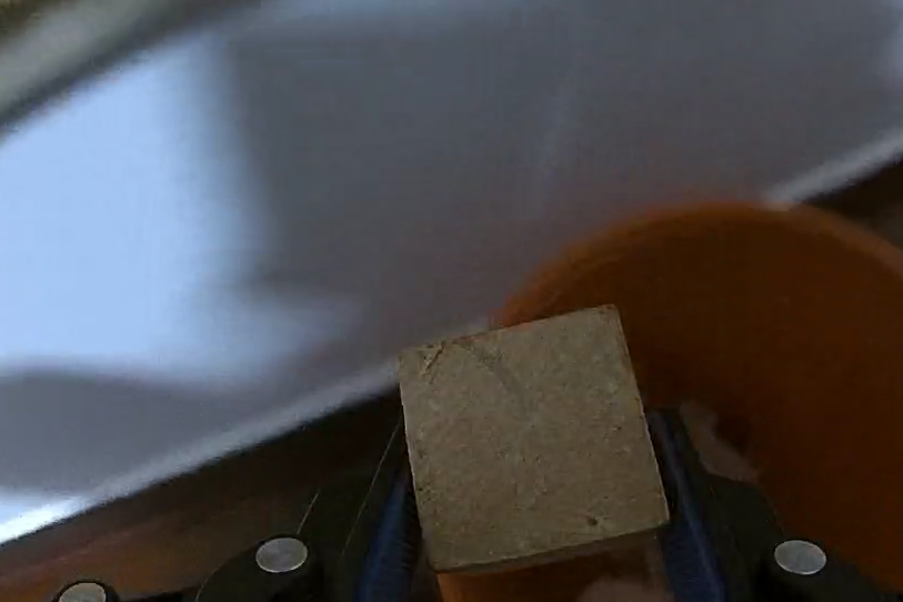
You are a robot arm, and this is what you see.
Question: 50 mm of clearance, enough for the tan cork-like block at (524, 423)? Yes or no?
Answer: yes

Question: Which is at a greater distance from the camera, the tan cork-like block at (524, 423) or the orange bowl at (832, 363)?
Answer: the orange bowl

